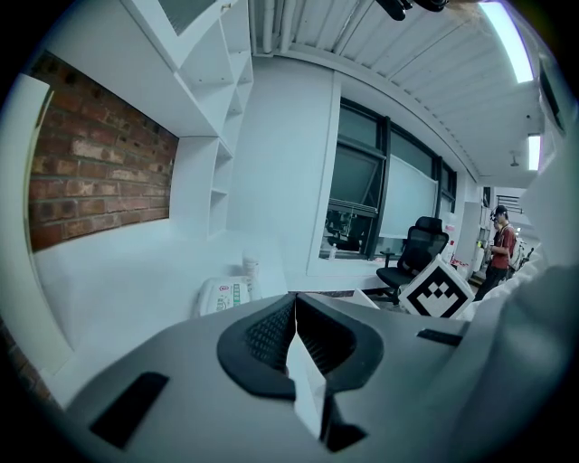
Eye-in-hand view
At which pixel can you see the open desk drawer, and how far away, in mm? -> not in view
How do the pack and the spot at (328, 134) compare, which is closer to the camera? -> pack
I'd like to know the distance between the spot at (175, 185) and the spot at (381, 198). [mm] -> 2051
